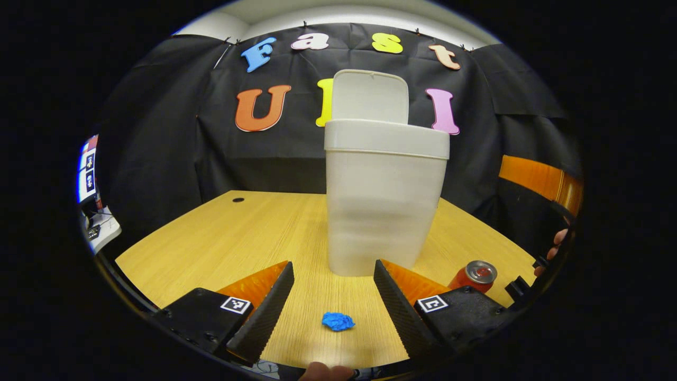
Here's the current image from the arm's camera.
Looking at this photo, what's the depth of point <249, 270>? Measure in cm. 24.1 cm
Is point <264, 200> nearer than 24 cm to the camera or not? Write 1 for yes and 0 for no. 0
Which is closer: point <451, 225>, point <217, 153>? point <451, 225>
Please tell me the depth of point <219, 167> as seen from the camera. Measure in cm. 69.0 cm
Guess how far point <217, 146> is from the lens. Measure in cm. 65.3 cm
